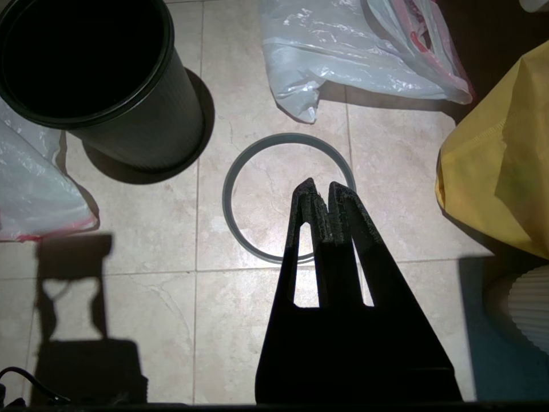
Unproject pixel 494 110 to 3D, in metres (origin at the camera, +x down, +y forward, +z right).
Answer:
(-0.137, 0.505, 0.314)

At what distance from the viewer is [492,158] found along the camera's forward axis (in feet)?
1.765

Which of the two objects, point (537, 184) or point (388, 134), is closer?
point (537, 184)

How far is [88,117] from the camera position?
0.484 meters

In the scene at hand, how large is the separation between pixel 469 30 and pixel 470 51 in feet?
0.167

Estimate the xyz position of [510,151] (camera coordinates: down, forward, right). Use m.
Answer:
(-0.078, 0.509, 0.341)

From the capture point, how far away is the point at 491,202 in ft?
1.856

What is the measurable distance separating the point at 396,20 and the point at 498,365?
63.2cm

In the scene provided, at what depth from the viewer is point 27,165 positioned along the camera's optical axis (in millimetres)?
680

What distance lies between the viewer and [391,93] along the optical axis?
2.255 feet

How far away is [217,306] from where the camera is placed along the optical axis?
0.679 metres

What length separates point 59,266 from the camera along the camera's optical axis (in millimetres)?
727

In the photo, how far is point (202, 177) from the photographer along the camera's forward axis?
743 mm

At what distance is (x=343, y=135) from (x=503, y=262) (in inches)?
15.14

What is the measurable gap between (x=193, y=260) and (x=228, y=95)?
13.55 inches

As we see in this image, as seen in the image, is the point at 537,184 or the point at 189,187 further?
the point at 189,187

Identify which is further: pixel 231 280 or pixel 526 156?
pixel 231 280
